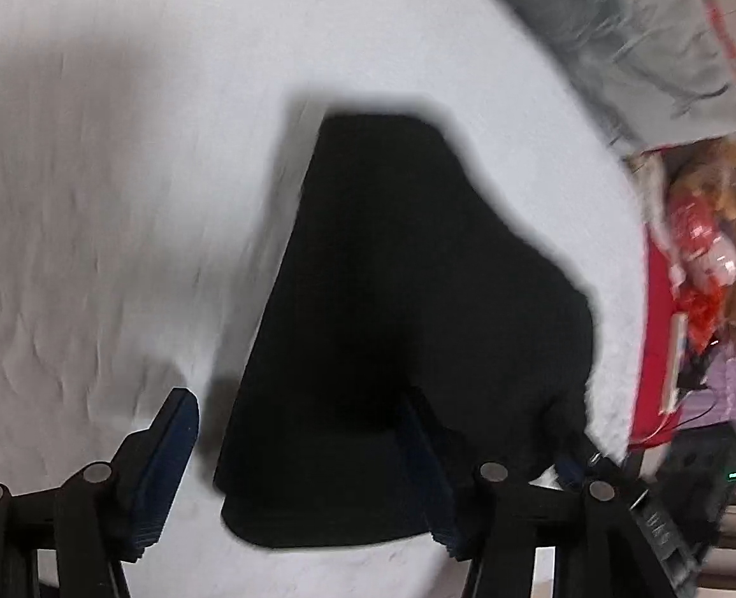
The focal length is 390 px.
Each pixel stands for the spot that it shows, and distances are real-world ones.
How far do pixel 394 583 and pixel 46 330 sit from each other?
0.23 m

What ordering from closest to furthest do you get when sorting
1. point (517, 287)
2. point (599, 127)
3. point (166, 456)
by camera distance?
point (166, 456)
point (517, 287)
point (599, 127)

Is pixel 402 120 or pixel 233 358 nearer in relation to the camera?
pixel 233 358

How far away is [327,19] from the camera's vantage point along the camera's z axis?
16.8 cm

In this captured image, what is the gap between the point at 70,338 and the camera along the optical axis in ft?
0.32

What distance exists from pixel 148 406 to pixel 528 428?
0.18 metres

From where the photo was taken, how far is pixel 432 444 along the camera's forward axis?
94 millimetres

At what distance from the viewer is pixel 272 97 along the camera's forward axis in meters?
0.15

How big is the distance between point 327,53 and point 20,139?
0.468ft

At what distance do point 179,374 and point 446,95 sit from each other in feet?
0.71

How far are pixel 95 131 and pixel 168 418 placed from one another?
0.10 metres

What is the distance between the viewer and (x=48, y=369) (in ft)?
0.30

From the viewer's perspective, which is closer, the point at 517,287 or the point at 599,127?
the point at 517,287

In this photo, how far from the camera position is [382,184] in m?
0.15

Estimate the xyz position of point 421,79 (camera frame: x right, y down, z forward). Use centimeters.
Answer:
(3.7, -12.8, 20.7)

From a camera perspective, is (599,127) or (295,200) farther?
(599,127)

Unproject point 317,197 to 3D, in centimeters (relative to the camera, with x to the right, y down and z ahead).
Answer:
(-1.9, -3.9, 14.5)

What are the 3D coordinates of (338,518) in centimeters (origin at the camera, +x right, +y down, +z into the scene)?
(-0.8, 8.1, 12.9)

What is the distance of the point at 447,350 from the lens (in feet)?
0.52

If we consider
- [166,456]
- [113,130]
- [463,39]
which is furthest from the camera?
[463,39]

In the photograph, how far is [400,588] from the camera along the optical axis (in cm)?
19.8

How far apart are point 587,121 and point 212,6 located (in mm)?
475

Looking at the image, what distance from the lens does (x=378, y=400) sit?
13.8cm
